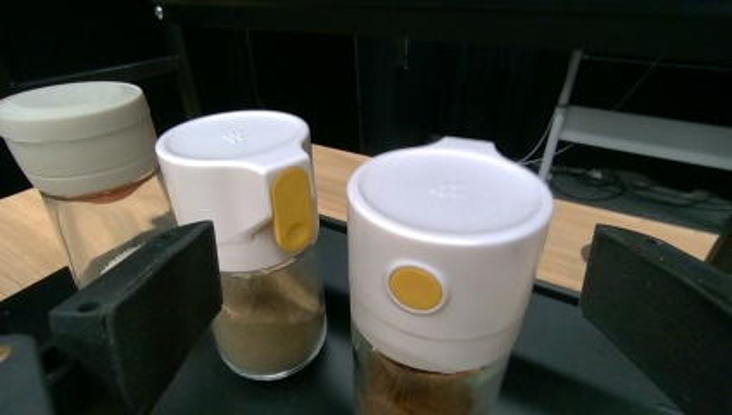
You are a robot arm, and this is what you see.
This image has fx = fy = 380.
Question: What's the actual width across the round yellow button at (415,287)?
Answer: ~1.4 cm

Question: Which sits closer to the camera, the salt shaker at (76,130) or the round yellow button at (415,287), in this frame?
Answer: the round yellow button

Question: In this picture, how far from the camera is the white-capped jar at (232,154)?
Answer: ~13.1 cm

